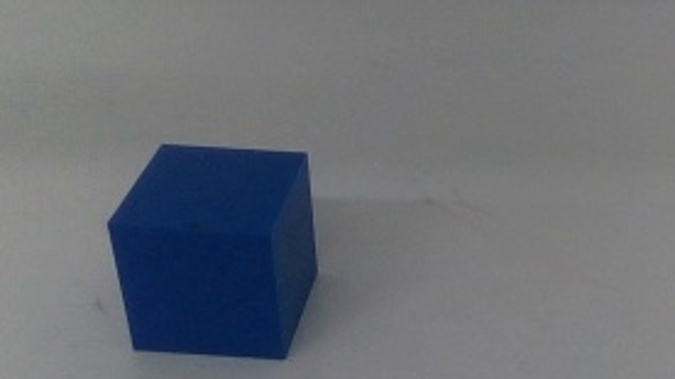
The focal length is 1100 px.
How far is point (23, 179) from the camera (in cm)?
45.8
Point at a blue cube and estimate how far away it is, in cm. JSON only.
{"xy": [209, 255], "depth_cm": 33.8}
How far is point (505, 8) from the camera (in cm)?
62.5
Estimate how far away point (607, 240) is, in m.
0.424
